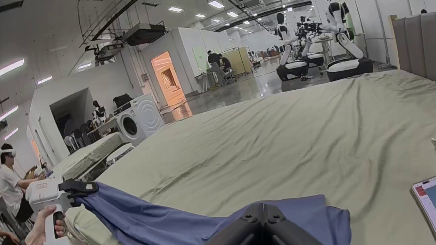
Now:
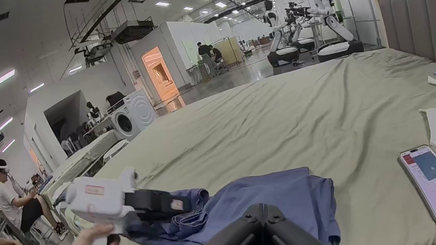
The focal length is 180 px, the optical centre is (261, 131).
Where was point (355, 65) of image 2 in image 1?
[367, 87]
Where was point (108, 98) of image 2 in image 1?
[115, 100]
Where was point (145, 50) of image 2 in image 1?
[155, 54]
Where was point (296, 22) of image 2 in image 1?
[306, 37]
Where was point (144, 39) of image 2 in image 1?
[155, 43]
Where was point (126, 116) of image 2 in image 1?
[132, 119]
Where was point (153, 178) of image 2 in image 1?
[160, 191]
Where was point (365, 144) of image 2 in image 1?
[379, 173]
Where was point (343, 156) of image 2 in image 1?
[358, 185]
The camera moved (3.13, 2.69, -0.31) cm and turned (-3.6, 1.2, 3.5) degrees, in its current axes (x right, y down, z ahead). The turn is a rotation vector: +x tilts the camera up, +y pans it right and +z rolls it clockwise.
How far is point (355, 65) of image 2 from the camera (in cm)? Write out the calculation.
Match in image 1: (367, 87)
Lens distortion: too large to triangulate
Depth by eye ≈ 80.5 cm
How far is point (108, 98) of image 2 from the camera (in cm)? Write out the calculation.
Match in image 1: (115, 100)
Lens distortion: too large to triangulate
Depth by eye ≈ 235.7 cm
